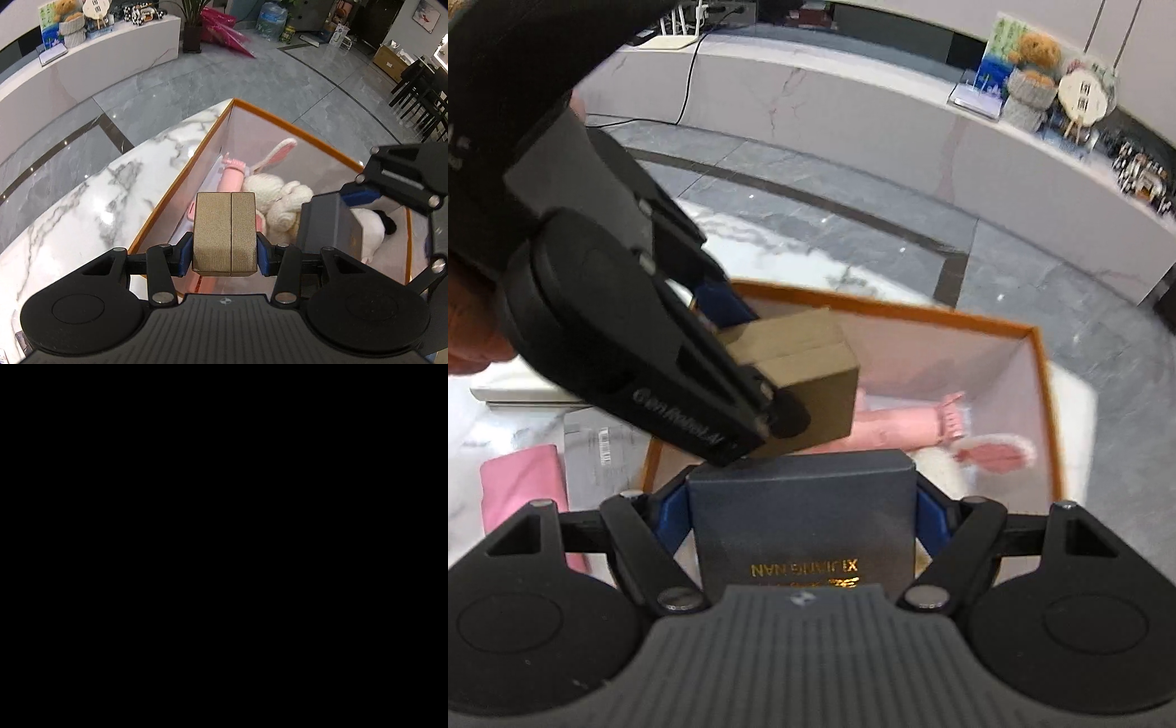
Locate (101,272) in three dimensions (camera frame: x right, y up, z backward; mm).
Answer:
(-55, -38, -75)

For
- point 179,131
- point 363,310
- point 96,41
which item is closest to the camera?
point 363,310

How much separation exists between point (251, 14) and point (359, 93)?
118.4 centimetres

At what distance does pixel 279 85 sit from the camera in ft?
3.64

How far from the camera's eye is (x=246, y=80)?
1061mm

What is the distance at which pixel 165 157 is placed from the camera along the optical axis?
0.29 metres

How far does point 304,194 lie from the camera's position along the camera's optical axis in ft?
0.71

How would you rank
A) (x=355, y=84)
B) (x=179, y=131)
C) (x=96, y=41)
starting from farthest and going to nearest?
(x=355, y=84) > (x=96, y=41) > (x=179, y=131)

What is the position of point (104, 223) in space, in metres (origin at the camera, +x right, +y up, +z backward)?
(-0.157, -0.047, -0.234)

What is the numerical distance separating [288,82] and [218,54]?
1.606 feet

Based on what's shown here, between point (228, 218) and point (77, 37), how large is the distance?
104.8 cm

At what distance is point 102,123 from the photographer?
2.474 feet

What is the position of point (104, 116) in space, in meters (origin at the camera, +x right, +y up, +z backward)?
(-0.543, 0.314, -0.772)

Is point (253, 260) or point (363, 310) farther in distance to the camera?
point (253, 260)

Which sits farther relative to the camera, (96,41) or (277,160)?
(96,41)

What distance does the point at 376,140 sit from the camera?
1.10 m

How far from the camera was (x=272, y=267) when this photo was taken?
9.8 cm

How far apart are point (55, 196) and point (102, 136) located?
0.31m

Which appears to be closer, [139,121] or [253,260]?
[253,260]

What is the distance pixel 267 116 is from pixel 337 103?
4.237 feet

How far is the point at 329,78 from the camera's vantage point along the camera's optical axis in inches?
53.07

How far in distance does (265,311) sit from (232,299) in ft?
0.04

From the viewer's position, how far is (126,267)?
8.1 centimetres
